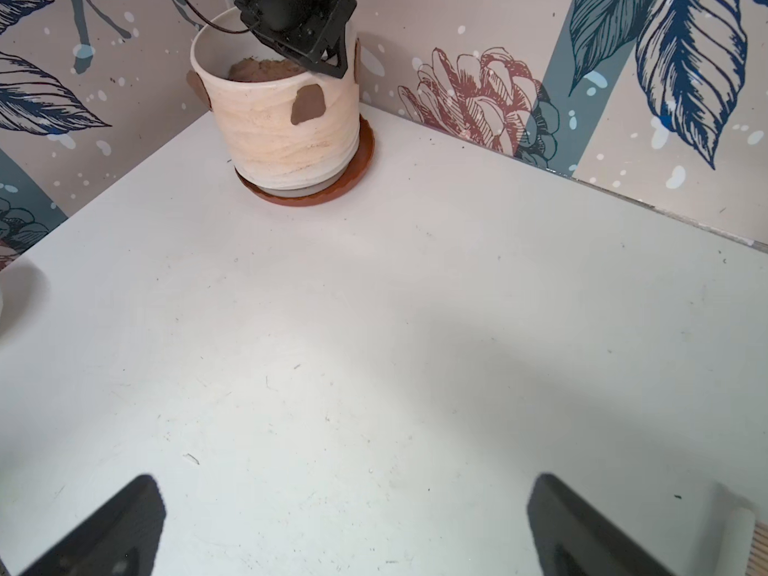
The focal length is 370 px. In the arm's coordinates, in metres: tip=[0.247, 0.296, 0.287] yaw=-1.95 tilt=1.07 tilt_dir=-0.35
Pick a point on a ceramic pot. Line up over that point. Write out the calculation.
Ceramic pot: pixel (288, 123)
Spot straight below the gripper: (361, 539)
Offset right in the picture ≈ -0.077 m
Offset up in the picture ≈ 0.383 m
Picture right, in the arm's axes = (cos(yaw), sin(yaw)) = (cos(-1.95), sin(-1.95)) = (-0.370, -0.929)
Picture up, in the arm's axes = (-sin(yaw), cos(yaw)) = (0.929, -0.370)
Move = offset right × picture right + offset up × picture up = -0.077 × (-0.370, -0.929) + 0.383 × (0.929, -0.370) = (0.384, -0.070) m
New position = tip + move = (0.247, 0.296) + (0.384, -0.070) = (0.631, 0.226) m
Length of the move = √(0.384² + (-0.070)²) = 0.390 m
Lined up before moving (within 0.02 m)? 0.390 ≥ 0.02, so no
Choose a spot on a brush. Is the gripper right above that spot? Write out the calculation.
Brush: pixel (756, 546)
Spot straight below the gripper: (361, 539)
Offset right in the picture ≈ 0.295 m
Offset up in the picture ≈ -0.004 m
Picture right, in the arm's axes = (cos(yaw), sin(yaw)) = (cos(-1.95), sin(-1.95)) = (-0.370, -0.929)
Picture up, in the arm's axes = (-sin(yaw), cos(yaw)) = (0.929, -0.370)
Move = offset right × picture right + offset up × picture up = 0.295 × (-0.370, -0.929) + (-0.004) × (0.929, -0.370) = (-0.113, -0.273) m
New position = tip + move = (0.247, 0.296) + (-0.113, -0.273) = (0.134, 0.023) m
Length of the move = √((-0.113)² + (-0.273)²) = 0.295 m
Lined up (within 0.02 m)? 0.295 ≥ 0.02, so no
